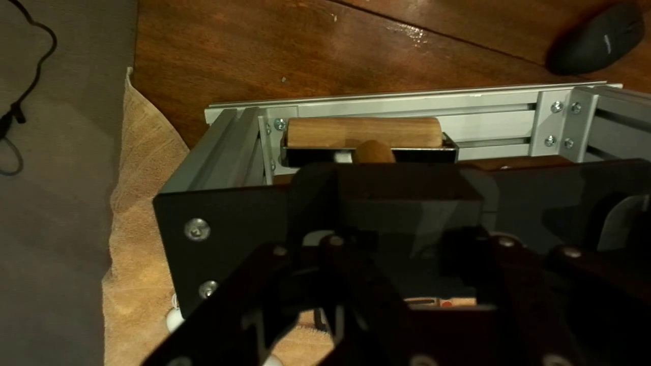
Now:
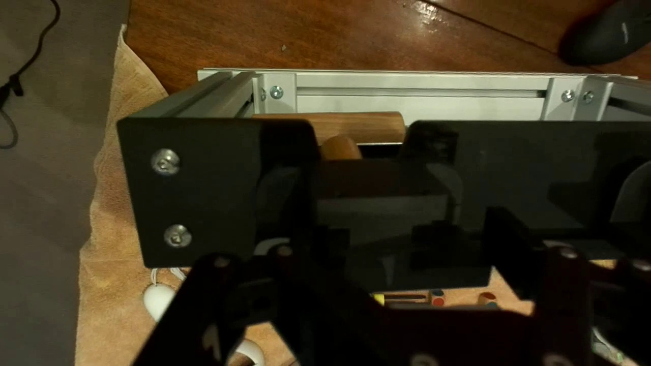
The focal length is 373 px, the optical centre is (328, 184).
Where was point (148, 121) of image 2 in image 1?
[179, 196]
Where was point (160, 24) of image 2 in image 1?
[165, 66]
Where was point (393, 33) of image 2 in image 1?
[387, 58]
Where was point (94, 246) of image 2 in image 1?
[116, 277]
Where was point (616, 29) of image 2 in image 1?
[599, 41]
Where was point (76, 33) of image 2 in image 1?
[72, 58]
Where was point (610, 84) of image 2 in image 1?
[596, 96]
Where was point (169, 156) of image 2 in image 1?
[200, 225]
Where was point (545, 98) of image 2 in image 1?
[536, 111]
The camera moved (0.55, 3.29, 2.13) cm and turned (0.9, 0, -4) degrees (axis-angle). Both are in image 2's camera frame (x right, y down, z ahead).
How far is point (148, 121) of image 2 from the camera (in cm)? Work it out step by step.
Match in image 1: (179, 196)
Lens distortion: small
Without the rotation = (179, 196) rotated by (-0.9, 0, 4) degrees = (178, 191)
Disparity in y = 191 - 121 = 70 px
Pixels from centre = 191 - 184 = 7 px
Depth = (focal length × move down - pixels from centre × move ahead) / disparity = (373 × 3.29 - 7 × 2.13) / 70 = (1227.17 - 14.91) / 70 = 1212.26 / 70 = 17.3 cm
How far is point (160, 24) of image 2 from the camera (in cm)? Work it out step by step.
Match in image 1: (165, 66)
Lens distortion: small
Without the rotation = (165, 66) rotated by (-0.9, 0, 4) degrees = (174, 61)
Disparity in y = 61 - 24 = 37 px
Pixels from centre = 61 - 184 = -123 px
Depth = (focal length × move down - pixels from centre × move ahead) / disparity = (373 × 3.29 - (-123) × 2.13) / 37 = (1227.17 - (-261.99)) / 37 = 1489.16 / 37 = 40.2 cm
